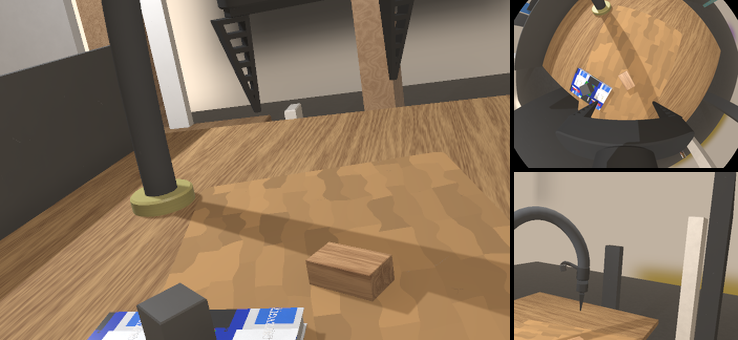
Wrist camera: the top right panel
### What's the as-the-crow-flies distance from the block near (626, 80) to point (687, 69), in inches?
11.8 in

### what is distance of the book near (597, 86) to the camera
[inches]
12.2 in

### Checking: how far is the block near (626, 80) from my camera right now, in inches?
11.6 in

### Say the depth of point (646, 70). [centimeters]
31.0 cm

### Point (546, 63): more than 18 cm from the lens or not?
Yes

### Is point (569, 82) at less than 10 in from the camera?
No

